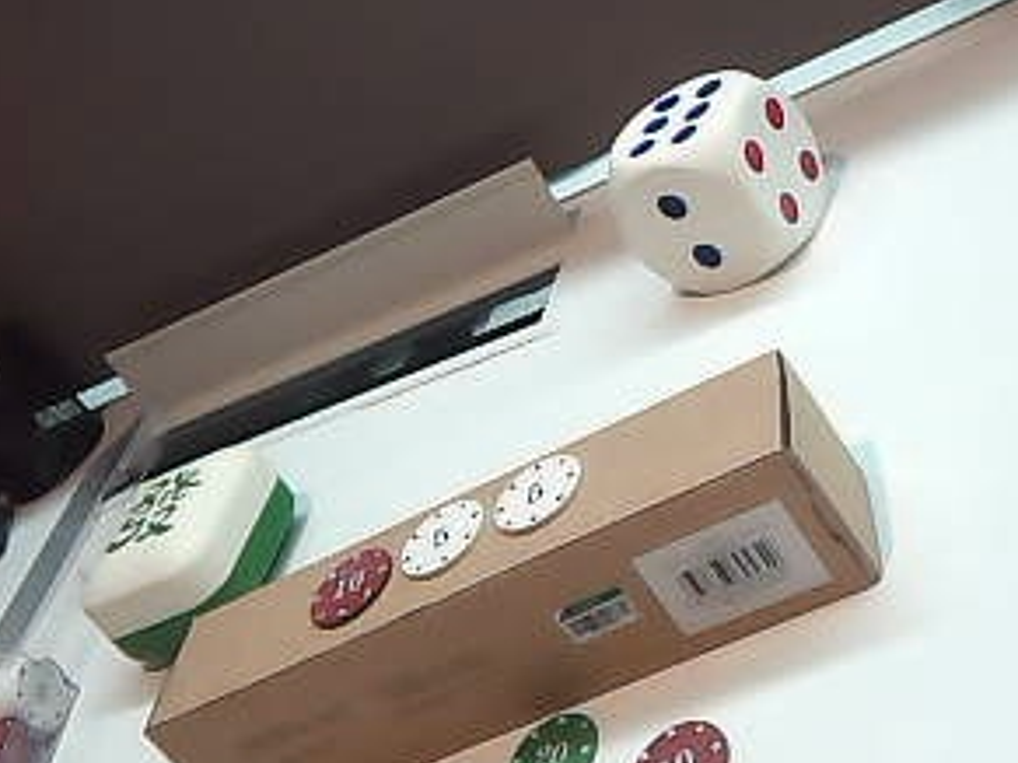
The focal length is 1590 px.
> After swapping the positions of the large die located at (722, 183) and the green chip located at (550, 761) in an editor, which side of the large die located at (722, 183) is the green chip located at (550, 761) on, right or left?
right
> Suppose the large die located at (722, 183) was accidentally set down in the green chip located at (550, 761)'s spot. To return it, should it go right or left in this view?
right
